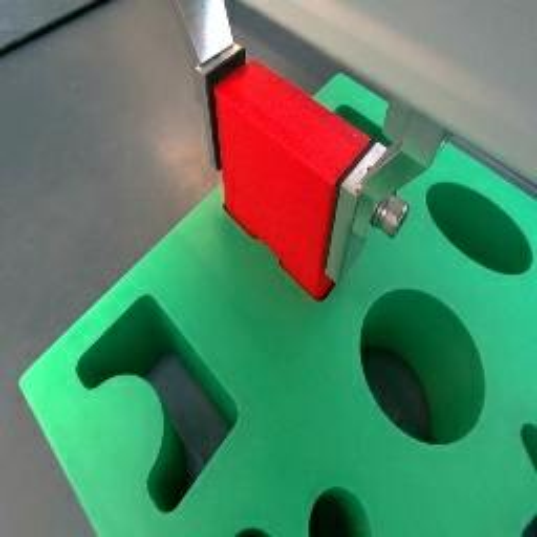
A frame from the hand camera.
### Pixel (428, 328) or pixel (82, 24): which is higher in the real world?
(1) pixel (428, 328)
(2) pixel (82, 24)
1

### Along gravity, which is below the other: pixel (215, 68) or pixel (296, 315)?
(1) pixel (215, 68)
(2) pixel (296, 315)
2

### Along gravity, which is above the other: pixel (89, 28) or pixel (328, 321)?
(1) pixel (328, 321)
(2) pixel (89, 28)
1

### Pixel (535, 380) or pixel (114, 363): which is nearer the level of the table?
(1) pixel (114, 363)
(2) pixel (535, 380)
1

